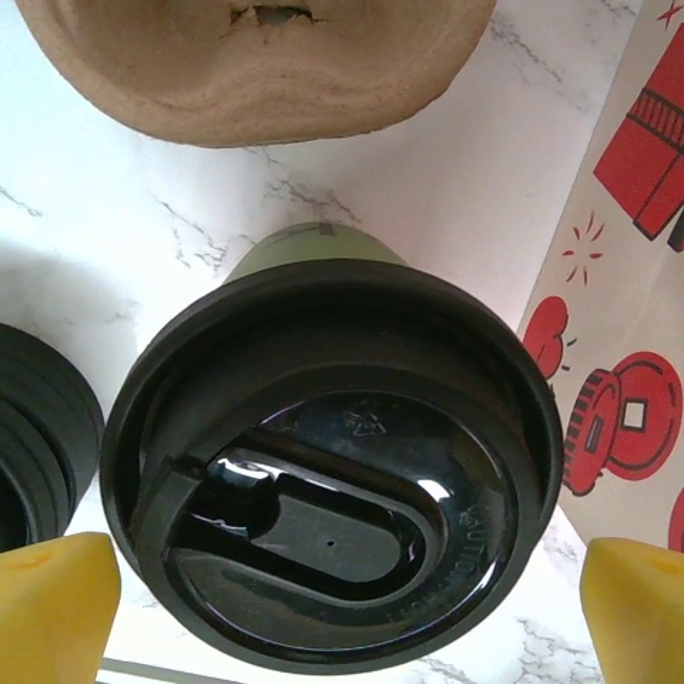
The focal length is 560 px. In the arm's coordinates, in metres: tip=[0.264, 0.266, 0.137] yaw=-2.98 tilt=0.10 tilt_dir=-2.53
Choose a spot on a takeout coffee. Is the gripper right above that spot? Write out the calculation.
Takeout coffee: at (334, 483)
Going straight down, the gripper lands at: (349, 549)
Gap right in the image ≈ -0.003 m
Gap up in the image ≈ 0.015 m
Image right, in the arm's axes = (cos(yaw), sin(yaw)) = (cos(-2.98), sin(-2.98)) = (-0.987, -0.161)
Image up, in the arm's axes = (-sin(yaw), cos(yaw)) = (0.161, -0.987)
Move = gap right × image right + gap up × image up = -0.003 × (-0.987, -0.161) + 0.015 × (0.161, -0.987) = (0.005, -0.014) m
Goal = tip + move = (0.264, 0.266) + (0.005, -0.014) = (0.269, 0.252) m
Distance to move = √(0.005² + (-0.014)²) = 0.015 m
Lined up (within 0.02 m)? 0.015 < 0.02, so yes
